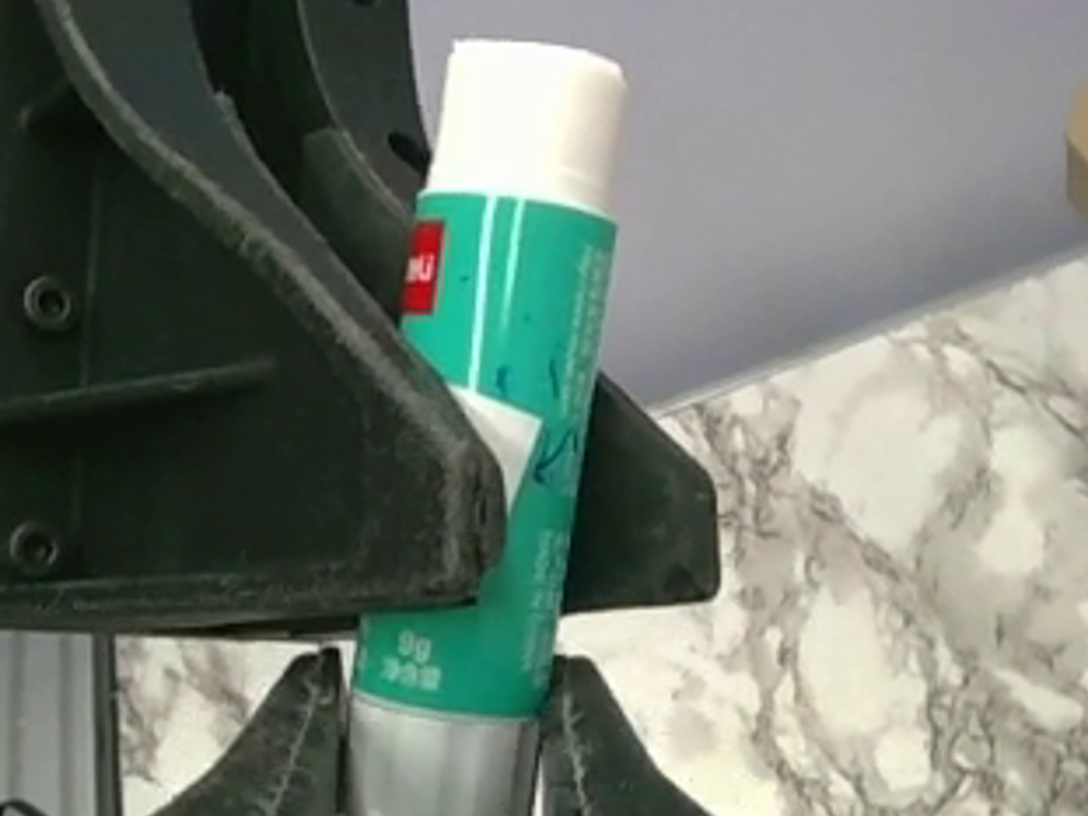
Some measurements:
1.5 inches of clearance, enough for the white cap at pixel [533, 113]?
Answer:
yes
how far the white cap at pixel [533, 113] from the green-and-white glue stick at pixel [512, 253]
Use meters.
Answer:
roughly 0.013 meters
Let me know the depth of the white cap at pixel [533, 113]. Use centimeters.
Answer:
roughly 12.4 centimeters
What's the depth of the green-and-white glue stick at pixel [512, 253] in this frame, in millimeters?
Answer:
roughly 123 millimeters
